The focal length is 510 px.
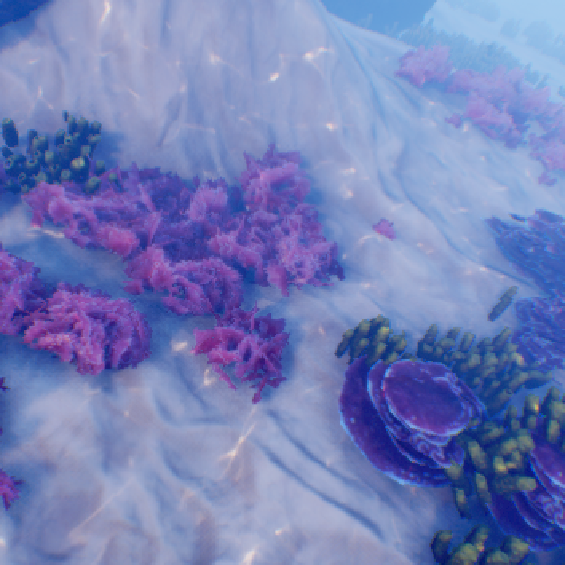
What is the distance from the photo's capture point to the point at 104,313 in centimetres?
562

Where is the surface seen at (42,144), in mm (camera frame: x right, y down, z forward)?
(-3489, -1991, 7076)

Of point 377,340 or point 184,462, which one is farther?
point 377,340

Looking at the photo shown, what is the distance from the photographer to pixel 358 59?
11.7m

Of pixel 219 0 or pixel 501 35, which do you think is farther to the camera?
pixel 501 35

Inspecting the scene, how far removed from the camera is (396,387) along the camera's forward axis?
6.15 metres

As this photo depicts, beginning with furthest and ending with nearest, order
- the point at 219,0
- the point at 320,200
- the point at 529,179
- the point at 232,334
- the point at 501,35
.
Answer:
the point at 501,35 → the point at 529,179 → the point at 320,200 → the point at 219,0 → the point at 232,334

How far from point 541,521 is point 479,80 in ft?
37.3

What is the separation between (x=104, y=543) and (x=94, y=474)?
641 millimetres

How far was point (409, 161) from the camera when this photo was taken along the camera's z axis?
11.3 metres

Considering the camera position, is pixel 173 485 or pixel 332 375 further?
pixel 332 375

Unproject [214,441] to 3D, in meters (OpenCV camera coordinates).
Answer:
(-0.76, 1.73, 5.43)

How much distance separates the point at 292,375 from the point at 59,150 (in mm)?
4650

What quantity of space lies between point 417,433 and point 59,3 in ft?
25.9

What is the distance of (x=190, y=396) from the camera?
5761 millimetres

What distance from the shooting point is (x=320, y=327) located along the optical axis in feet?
24.3

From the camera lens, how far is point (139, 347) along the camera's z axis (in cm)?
578

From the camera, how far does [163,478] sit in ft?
16.1

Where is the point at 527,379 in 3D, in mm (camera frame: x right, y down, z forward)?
(3392, 1382, 7664)

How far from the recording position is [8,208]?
6.90m

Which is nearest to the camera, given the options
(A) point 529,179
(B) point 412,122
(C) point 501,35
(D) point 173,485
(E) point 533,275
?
(D) point 173,485

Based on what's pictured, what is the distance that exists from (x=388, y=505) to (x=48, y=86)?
7.46 meters

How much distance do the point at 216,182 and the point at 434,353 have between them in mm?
4163
